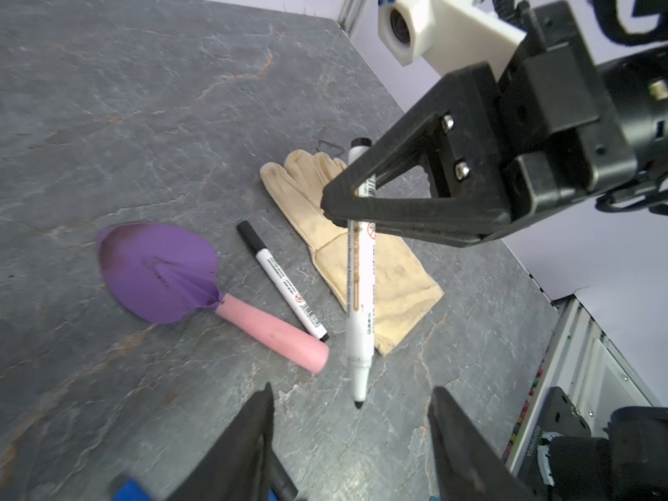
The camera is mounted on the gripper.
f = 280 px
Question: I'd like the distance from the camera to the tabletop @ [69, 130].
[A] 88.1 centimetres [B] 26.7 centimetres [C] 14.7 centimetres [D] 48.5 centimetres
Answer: B

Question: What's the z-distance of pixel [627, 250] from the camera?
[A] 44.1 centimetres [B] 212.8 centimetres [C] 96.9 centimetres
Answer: A

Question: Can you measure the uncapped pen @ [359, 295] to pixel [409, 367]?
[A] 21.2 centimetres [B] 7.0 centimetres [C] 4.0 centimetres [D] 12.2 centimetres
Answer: A

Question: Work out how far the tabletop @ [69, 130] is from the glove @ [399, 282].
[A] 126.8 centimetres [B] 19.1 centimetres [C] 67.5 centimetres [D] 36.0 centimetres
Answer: D

